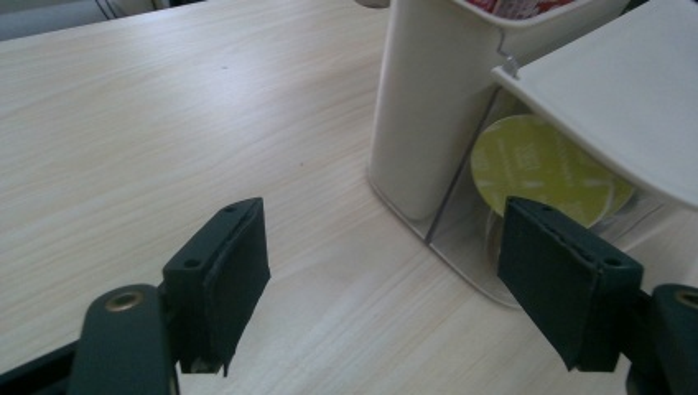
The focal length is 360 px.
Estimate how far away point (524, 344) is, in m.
0.19
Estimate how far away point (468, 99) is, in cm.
14.6
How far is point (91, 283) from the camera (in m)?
0.19
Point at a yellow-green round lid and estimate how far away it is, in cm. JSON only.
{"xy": [529, 165], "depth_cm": 13.9}
